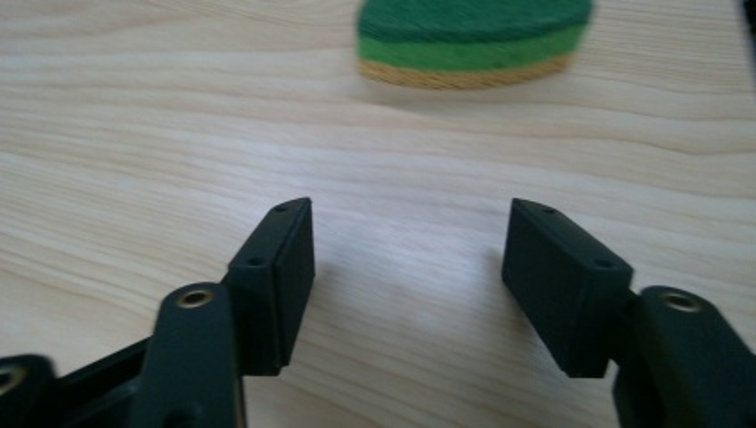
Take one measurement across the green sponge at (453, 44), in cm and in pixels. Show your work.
True size ≈ 7.7 cm
Edges: (357, 44), (578, 44)
Size in the image = 578 − 357 = 221 px
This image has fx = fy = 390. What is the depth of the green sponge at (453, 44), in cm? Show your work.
Distance from the camera = focal length × true size ÷ size in the image = 390 × 7.7 ÷ 221 = 13.6 cm
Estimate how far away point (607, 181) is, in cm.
12.6
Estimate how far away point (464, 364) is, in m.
0.102
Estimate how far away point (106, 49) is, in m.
0.162
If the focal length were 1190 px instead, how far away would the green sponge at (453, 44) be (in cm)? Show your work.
Distance from the camera = focal length × true size ÷ size in the image = 1190 × 7.7 ÷ 221 = 41.5 cm
